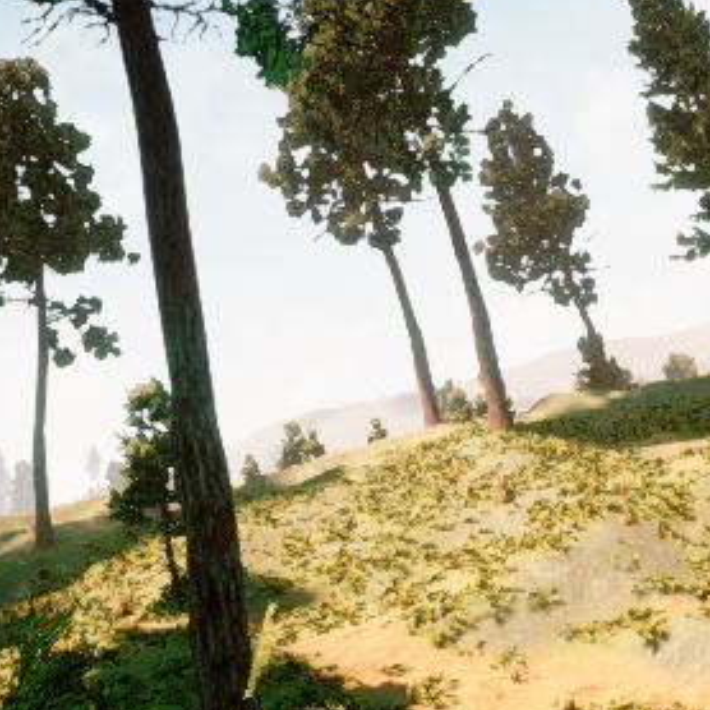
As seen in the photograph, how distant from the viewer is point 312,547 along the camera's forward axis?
28.3 meters

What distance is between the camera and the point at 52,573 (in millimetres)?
33215

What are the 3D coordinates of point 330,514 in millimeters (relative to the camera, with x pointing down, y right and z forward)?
(5369, -1010, 30489)

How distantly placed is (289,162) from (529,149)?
18.9m

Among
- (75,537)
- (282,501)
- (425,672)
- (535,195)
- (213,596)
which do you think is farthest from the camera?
(535,195)

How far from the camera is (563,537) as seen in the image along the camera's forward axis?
20.8 meters

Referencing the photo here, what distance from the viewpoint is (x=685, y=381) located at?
39.5m

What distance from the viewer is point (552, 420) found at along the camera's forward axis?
3859 centimetres

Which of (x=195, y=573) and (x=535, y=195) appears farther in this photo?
(x=535, y=195)

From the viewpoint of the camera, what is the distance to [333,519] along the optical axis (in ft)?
98.5

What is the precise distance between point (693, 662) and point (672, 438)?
58.6 feet

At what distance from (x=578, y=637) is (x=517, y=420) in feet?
71.0

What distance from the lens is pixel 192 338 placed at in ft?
28.8

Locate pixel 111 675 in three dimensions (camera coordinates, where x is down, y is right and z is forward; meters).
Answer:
(6.30, -5.04, 17.66)

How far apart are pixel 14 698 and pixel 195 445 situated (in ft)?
22.1

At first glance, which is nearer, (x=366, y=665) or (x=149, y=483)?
(x=366, y=665)

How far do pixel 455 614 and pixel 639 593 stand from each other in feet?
13.1

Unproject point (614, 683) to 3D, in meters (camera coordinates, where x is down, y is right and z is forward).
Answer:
(5.63, 4.52, 16.16)

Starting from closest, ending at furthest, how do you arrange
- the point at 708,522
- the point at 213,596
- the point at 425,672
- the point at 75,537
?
the point at 213,596 < the point at 425,672 < the point at 708,522 < the point at 75,537

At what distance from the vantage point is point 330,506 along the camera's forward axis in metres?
31.3

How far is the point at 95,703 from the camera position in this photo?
16058 millimetres

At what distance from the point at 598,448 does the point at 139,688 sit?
67.7ft

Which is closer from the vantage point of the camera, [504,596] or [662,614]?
[662,614]
